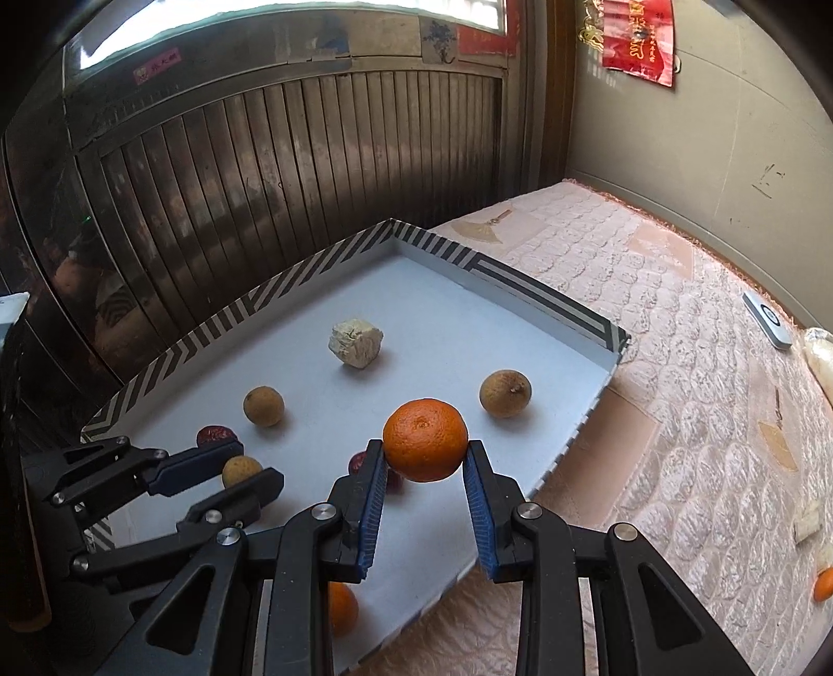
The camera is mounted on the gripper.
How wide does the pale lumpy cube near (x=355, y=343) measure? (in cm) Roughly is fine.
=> I'd say 3 cm.
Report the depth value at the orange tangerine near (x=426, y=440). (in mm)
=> Its depth is about 105 mm.
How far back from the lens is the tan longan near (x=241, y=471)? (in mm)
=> Roughly 129 mm from the viewpoint.
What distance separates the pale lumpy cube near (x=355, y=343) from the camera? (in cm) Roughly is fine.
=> The camera is 18 cm from the pale lumpy cube near (x=355, y=343).
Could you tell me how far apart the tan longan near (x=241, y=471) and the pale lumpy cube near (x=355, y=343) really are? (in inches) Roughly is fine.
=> That's roughly 4 in.
